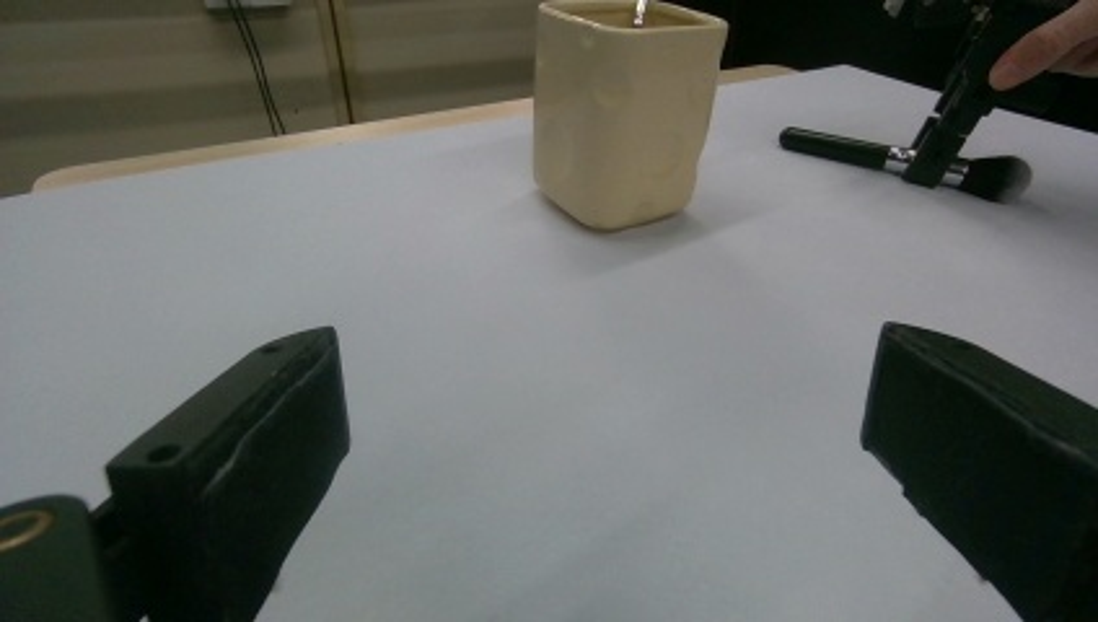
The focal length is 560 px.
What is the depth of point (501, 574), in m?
0.165
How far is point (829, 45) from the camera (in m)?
1.228
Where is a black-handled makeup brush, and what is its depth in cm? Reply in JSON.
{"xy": [993, 177], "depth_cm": 37.4}
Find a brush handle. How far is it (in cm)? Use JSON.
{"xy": [863, 154], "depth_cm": 41.9}
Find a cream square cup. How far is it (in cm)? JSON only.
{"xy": [622, 76], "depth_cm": 26.6}
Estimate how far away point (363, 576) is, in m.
0.162
